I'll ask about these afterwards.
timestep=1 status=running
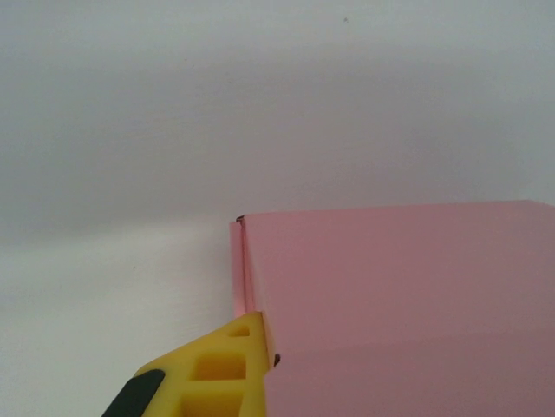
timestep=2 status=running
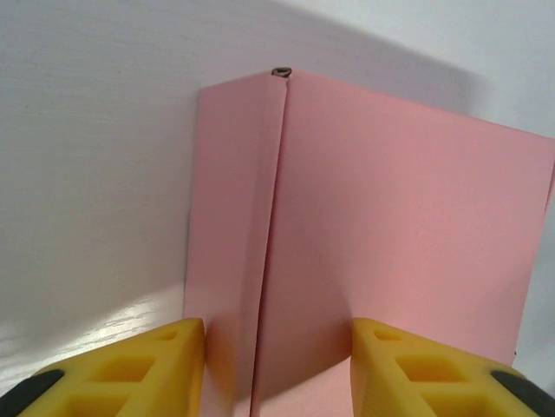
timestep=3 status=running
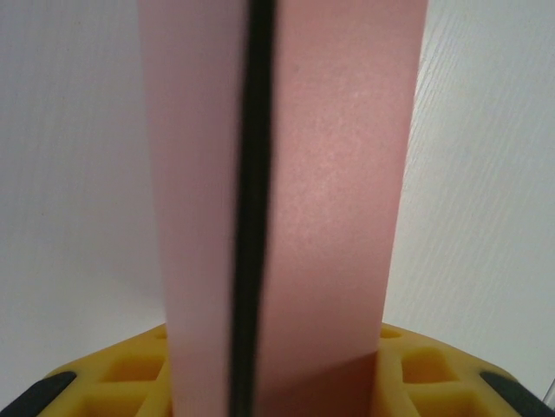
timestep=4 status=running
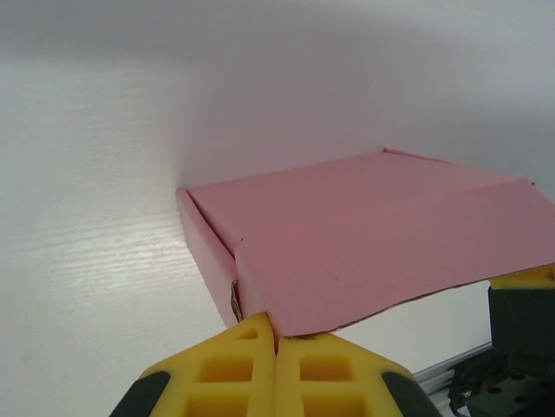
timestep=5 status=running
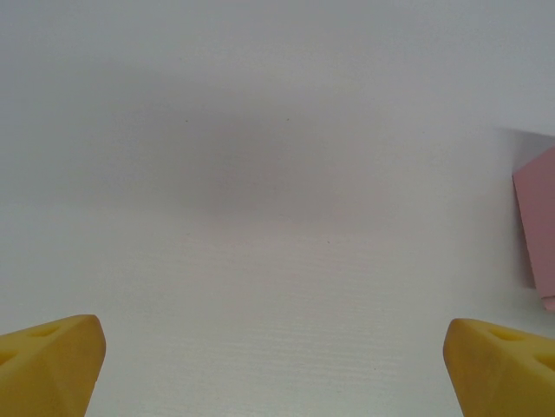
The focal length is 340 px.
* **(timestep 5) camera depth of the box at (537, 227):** 249 mm
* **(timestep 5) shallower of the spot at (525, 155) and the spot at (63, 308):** the spot at (63, 308)
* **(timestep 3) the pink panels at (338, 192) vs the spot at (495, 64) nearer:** the pink panels at (338, 192)
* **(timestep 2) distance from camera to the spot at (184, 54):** 97 mm
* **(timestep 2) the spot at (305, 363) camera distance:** 89 mm
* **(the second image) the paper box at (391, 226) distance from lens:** 98 mm
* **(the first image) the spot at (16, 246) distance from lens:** 166 mm
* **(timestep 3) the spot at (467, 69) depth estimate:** 158 mm
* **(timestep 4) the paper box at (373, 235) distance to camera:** 111 mm
